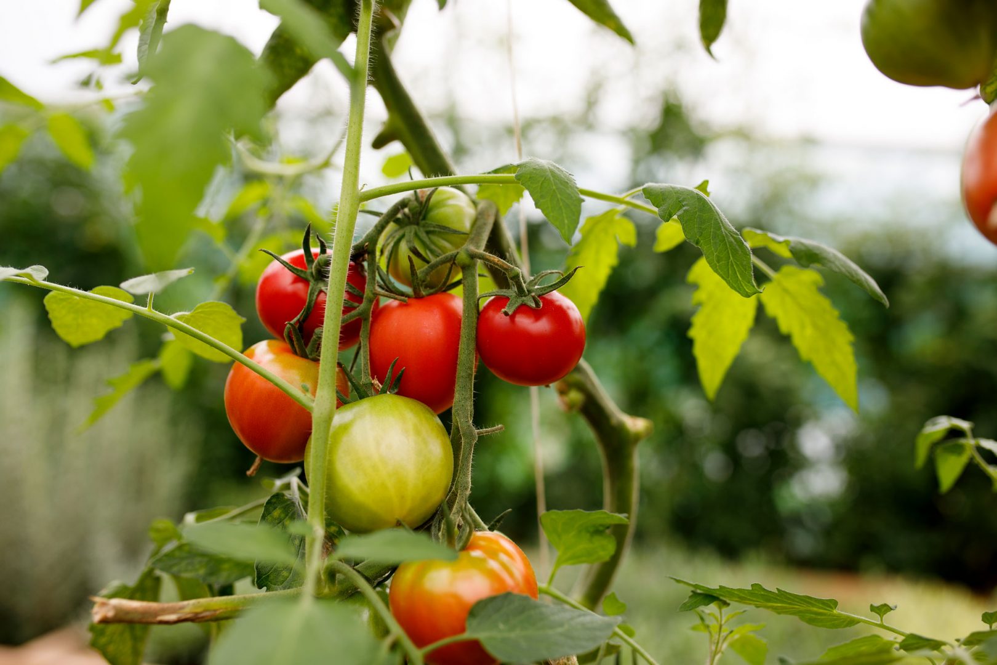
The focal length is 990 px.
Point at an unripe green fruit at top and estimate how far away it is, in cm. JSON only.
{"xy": [440, 241], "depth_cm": 48.5}
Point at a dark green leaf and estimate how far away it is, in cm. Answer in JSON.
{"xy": [815, 258], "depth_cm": 50.7}
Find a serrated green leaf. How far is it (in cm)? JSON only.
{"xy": [188, 130], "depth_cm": 28.1}
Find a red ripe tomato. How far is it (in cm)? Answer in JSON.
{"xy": [271, 404], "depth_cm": 44.2}
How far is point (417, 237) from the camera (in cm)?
48.2
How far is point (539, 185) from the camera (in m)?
0.398
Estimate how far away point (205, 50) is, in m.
0.293
